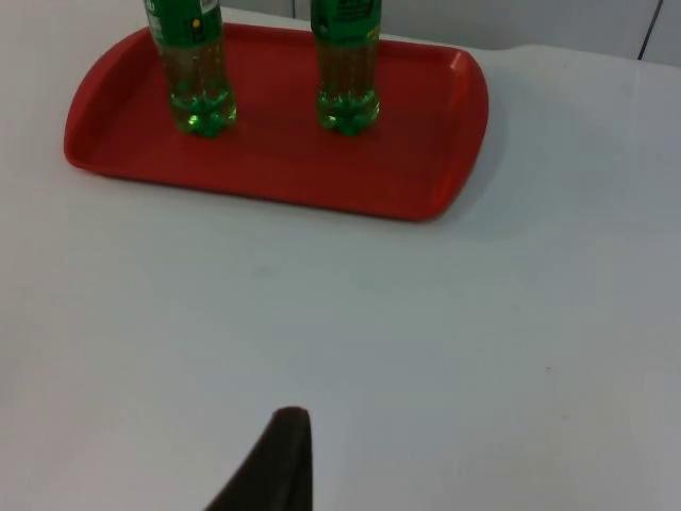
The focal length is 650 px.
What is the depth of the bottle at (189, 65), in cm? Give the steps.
Physical size ≈ 5.3 cm
Endpoints: (164, 70), (223, 60)
Apparent size = √((223 − 164)² + (70 − 60)²) = 60 px
Distance from the camera = focal length × physical size / apparent size = 650 × 5.3 / 60 = 57.4 cm
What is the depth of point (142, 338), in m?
0.474
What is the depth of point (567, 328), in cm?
47.5
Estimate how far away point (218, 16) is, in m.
0.547
